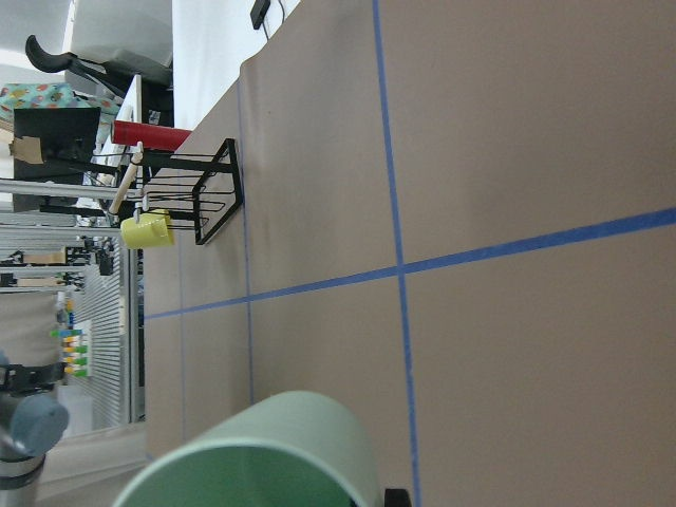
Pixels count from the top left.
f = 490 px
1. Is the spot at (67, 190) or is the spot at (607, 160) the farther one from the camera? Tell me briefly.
The more distant is the spot at (67, 190).
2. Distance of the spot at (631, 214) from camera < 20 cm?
Nope
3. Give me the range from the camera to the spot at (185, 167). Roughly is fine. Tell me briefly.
Approximately 83 cm.
